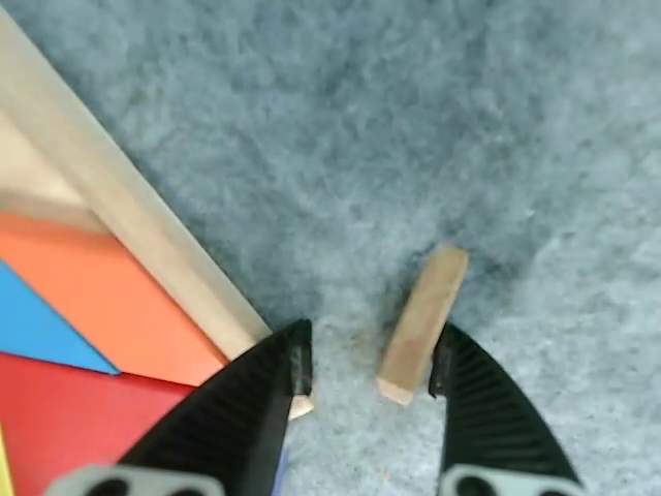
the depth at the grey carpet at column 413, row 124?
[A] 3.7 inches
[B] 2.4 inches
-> A
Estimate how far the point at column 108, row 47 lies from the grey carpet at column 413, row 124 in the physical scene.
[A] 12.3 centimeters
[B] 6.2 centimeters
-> B
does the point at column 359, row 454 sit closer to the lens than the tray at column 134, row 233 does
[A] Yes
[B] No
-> B
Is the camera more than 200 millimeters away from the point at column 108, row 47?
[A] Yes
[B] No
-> B
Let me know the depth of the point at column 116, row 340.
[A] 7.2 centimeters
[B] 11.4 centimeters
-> B
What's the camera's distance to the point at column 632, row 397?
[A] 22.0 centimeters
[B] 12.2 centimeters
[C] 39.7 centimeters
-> B
